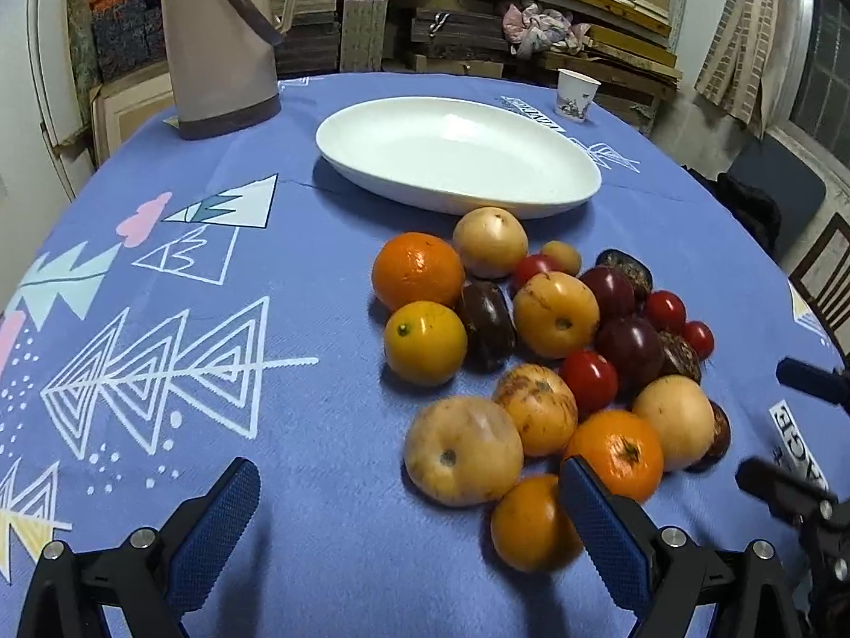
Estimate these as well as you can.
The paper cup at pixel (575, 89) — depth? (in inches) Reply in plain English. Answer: Along the camera's viewing axis, the paper cup at pixel (575, 89) is 17 in out.
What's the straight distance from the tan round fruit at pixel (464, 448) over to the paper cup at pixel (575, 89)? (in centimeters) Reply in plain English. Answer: As the crow flies, the tan round fruit at pixel (464, 448) to the paper cup at pixel (575, 89) is 61 cm.
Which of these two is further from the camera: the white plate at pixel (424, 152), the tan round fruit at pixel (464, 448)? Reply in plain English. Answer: Between the white plate at pixel (424, 152) and the tan round fruit at pixel (464, 448), the object deeper in the scene is the white plate.
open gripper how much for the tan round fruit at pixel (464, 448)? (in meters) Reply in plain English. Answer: The true width of the tan round fruit at pixel (464, 448) is 0.04 m.
